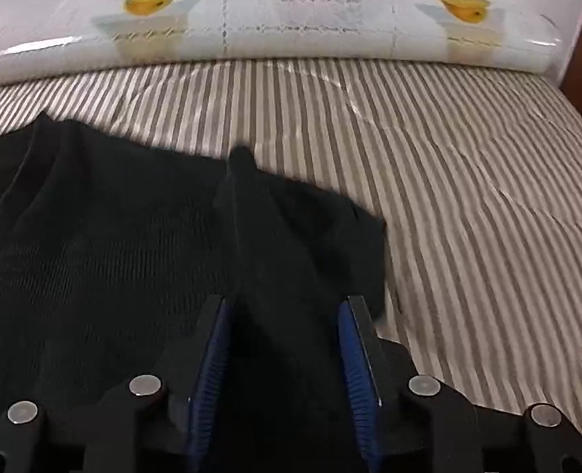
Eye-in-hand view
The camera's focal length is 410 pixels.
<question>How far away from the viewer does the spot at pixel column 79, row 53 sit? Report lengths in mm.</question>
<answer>~256 millimetres</answer>
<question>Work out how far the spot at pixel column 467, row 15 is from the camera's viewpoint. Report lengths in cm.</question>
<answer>~26.7 centimetres</answer>
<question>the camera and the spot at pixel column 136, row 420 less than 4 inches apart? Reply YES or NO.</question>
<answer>YES</answer>
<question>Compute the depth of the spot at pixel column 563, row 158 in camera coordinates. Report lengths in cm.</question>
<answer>~23.0 centimetres</answer>
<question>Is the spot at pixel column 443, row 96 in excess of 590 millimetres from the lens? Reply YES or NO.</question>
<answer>NO</answer>
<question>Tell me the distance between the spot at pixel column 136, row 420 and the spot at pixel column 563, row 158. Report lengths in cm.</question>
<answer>~28.0 centimetres</answer>
